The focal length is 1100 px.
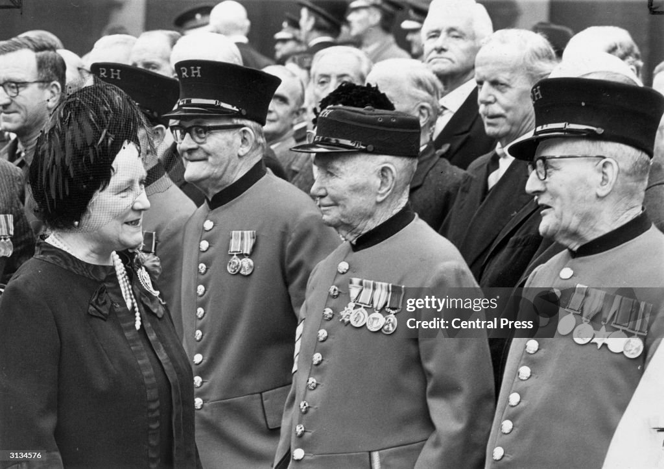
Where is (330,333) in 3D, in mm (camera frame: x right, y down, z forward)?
(-6, 384, 4273)

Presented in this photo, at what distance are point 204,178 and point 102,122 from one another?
1.63 m

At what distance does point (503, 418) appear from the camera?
3.84 metres

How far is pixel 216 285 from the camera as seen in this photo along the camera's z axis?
16.8 feet

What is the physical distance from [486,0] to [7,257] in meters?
4.91

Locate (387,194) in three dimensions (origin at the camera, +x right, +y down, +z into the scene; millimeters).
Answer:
(219, -159, 4355)

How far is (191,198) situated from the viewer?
6516 mm

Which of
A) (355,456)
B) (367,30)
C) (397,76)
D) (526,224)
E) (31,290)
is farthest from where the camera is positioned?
(367,30)

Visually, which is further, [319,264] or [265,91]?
[265,91]

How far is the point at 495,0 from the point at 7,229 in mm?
4820

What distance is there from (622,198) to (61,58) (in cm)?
427

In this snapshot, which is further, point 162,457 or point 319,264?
point 319,264

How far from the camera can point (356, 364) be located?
415cm

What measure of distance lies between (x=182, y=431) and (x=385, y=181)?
1298mm

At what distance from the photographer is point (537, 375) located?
381 centimetres

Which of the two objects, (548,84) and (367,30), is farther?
(367,30)

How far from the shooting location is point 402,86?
20.2 feet

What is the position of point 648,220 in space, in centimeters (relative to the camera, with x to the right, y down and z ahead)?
(109, -5, 382)

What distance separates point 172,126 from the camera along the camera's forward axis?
5.31m

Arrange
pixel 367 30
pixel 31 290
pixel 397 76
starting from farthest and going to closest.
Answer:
1. pixel 367 30
2. pixel 397 76
3. pixel 31 290

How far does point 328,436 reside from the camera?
413cm

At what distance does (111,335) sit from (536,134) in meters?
1.67

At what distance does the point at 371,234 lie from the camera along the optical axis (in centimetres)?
437
